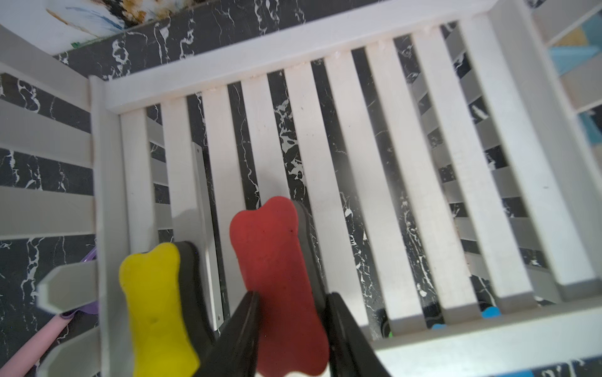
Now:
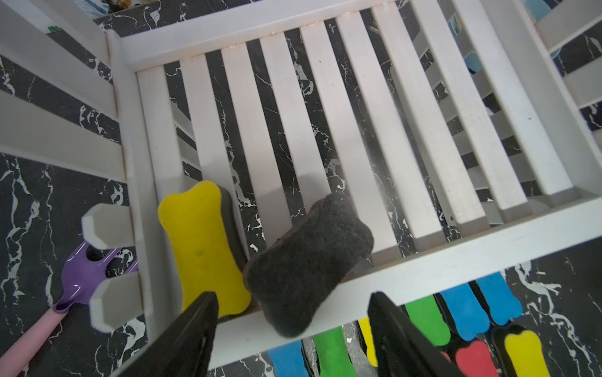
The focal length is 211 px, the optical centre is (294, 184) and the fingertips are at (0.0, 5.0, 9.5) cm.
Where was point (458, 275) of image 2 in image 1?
[436, 374]
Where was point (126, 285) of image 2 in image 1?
[81, 346]
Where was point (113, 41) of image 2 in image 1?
[95, 88]
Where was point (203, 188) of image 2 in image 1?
[163, 252]
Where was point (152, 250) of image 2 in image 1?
[113, 310]
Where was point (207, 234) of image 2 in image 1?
[162, 300]
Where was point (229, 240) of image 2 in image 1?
[185, 308]
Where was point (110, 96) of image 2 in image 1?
[86, 147]
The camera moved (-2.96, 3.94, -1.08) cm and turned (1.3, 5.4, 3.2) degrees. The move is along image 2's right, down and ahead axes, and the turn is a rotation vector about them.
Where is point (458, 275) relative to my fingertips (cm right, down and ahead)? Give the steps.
Same point in image 1: (436, 374)
Lens distortion: small
Corrected for the turn = (436, 374) rotated by (-1.3, -5.4, -3.2) degrees = (421, 364)
Disparity in y = 364 - 275 = 89 px
Pixels from centre = 364 - 184 = 180 px
Depth = (focal length · move down - pixels from centre · move ahead) / disparity = (211 · 3.94 - 180 · (-1.08)) / 89 = (831.34 - (-194.4)) / 89 = 1025.74 / 89 = 11.5 cm
Right of the camera ≈ 9.0 cm
Down from the camera ≈ 4.7 cm
From the fingertips = (right, down, depth) - fingertips = (9.0, 4.7, 11.5) - (0.0, 5.0, 9.5) = (9.0, -0.3, 2.0) cm
If I closed now, would that point be between the fingertips? no
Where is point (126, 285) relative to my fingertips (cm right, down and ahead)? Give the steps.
Same point in image 1: (81, 346)
Lens distortion: small
Corrected for the turn = (81, 346) rotated by (-1.3, -5.4, -3.2) degrees = (43, 386)
Disparity in y = 386 - 285 = 101 px
Pixels from centre = 386 - 184 = 202 px
Depth = (focal length · move down - pixels from centre · move ahead) / disparity = (211 · 3.94 - 202 · (-1.08)) / 101 = (831.34 - (-218.16)) / 101 = 1049.5 / 101 = 10.4 cm
Right of the camera ≈ -8.3 cm
Down from the camera ≈ 4.7 cm
From the fingertips = (right, down, depth) - fingertips = (-8.3, 4.7, 10.4) - (0.0, 5.0, 9.5) = (-8.3, -0.3, 0.9) cm
If I closed now, would that point be between the fingertips? no
